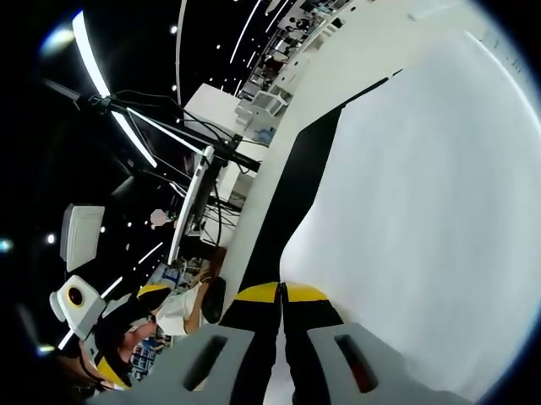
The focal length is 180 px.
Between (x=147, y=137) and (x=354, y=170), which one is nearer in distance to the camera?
(x=354, y=170)

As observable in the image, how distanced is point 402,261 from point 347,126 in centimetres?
13.4

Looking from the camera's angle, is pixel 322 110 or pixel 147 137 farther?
pixel 147 137

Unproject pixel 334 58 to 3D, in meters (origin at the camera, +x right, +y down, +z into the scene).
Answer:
(0.132, -0.348, 0.297)

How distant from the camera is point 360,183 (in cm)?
11.0

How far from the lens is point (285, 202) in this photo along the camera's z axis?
212 millimetres

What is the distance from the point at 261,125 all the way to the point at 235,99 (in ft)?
4.00

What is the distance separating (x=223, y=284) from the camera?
0.31 m

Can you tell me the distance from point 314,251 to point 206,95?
16.093ft

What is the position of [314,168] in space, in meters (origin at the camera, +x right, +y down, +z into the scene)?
(0.038, -0.040, 0.181)

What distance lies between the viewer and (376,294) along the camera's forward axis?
66 millimetres

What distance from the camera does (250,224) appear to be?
1.004ft

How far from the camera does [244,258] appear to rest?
260 millimetres

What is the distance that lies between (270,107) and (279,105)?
8.21 inches

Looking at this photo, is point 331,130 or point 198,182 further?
point 198,182

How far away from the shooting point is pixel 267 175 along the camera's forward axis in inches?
13.29

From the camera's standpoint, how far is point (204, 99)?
3.63m

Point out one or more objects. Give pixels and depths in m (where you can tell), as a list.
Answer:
- laptop [199,198]
- black cover [296,185]: 0.203 m
- page [423,193]: 0.064 m
